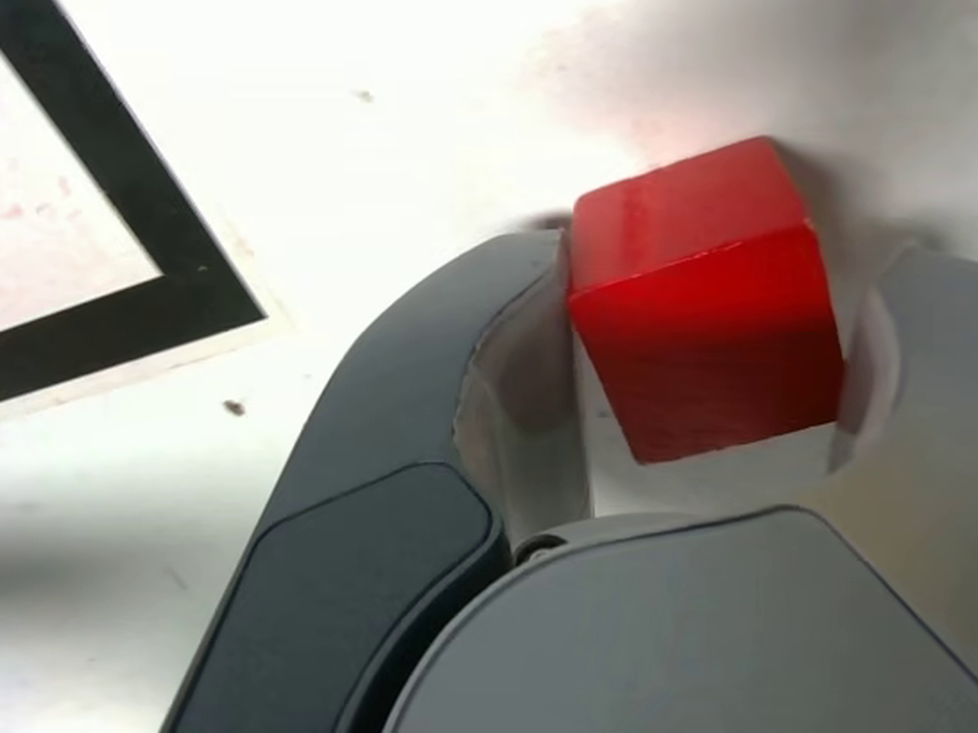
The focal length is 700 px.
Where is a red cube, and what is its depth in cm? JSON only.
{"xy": [699, 284], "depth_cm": 10.8}
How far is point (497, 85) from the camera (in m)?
0.134
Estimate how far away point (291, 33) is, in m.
0.132
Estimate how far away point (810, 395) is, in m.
0.116
